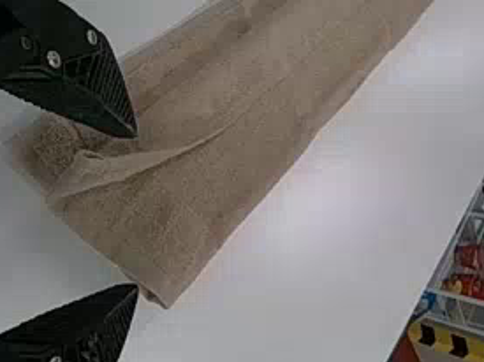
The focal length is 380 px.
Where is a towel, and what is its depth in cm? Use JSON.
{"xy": [198, 176], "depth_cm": 29.5}
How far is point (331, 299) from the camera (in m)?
0.456
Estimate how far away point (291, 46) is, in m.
0.349
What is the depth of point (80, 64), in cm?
15.1
